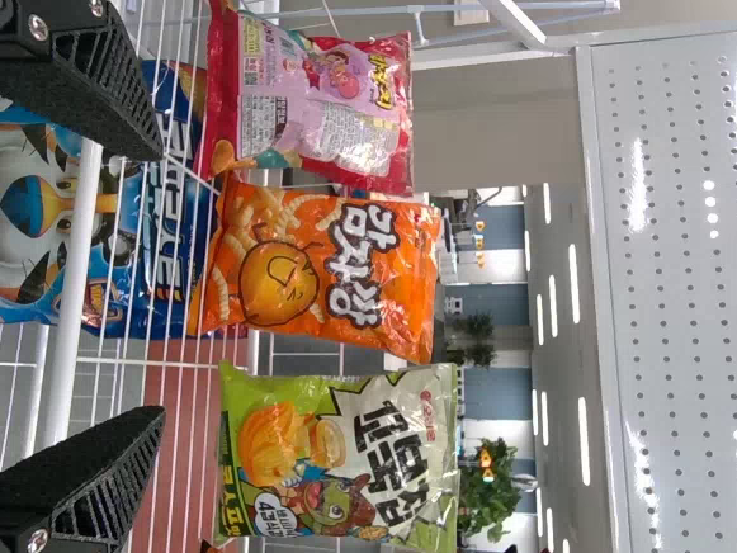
Between the spot at pixel (175, 195) and the orange bag at (324, 272), what's the distance? (Unit: mm) Approx. 159 mm
From this vantage point, how far off is the orange bag at (324, 272)? (Unit: mm) Approx. 452 mm
From where this photo was taken, how far away is the spot at pixel (184, 230)? (Unit: mm) Approx. 473 mm
The spot at pixel (113, 212) is how far from the camera? (Unit: mm) Approx. 446 mm
i need the depth for the spot at pixel (307, 447)
(Unit: mm) Approx. 434 mm
distance from camera to the spot at pixel (686, 402)? (Unit: mm) Approx. 423 mm
